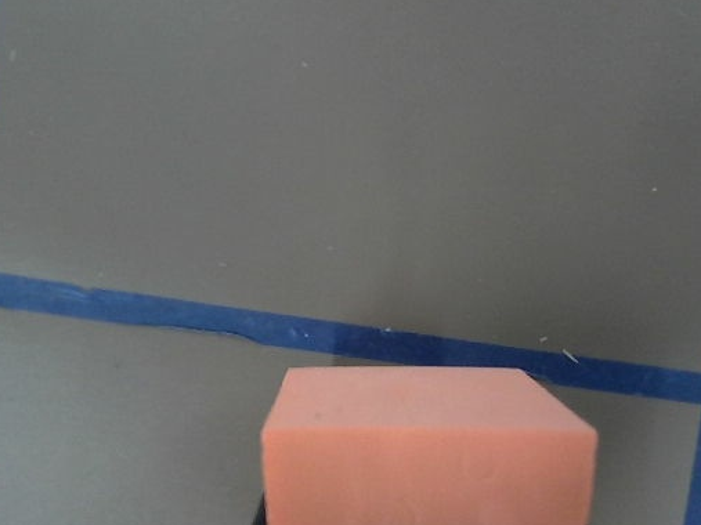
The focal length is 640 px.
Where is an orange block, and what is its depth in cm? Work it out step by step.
Pixel: (429, 491)
Opposite edges: (266, 494), (591, 494)
Apparent size = 591 - 266 = 325 px
Actual size ≈ 6.1 cm
Depth = focal length × actual size / apparent size = 640 × 6.1 / 325 = 12.0 cm
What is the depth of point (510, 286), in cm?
19.4
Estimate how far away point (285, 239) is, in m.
0.190
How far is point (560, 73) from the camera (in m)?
0.191
